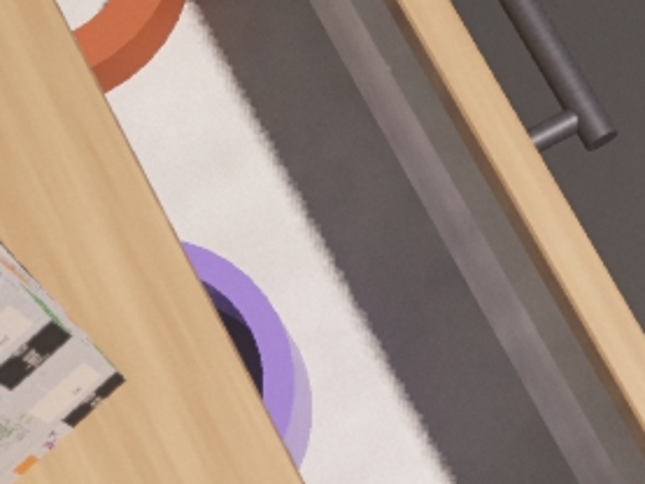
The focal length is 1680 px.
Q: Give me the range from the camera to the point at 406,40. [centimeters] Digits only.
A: 46.5
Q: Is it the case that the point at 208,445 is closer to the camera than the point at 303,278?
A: Yes.
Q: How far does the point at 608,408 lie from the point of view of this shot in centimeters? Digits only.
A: 43.4
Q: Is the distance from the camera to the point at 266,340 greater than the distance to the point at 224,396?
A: Yes.
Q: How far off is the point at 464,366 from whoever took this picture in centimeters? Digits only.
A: 55.2
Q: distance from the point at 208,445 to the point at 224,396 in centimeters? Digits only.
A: 1.2
